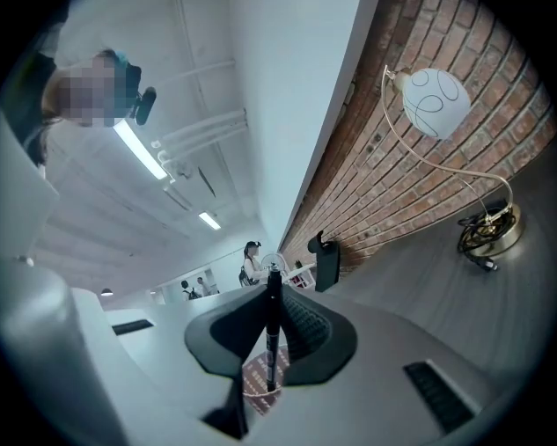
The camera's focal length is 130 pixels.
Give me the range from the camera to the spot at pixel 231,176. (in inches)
112 inches
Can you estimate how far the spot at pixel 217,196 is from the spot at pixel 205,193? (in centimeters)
84 centimeters
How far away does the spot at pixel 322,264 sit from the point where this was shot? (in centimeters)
121 centimeters
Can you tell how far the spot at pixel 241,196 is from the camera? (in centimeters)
372 centimeters
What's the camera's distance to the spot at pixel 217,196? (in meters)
3.34 meters
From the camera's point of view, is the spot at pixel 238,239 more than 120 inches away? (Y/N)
Y
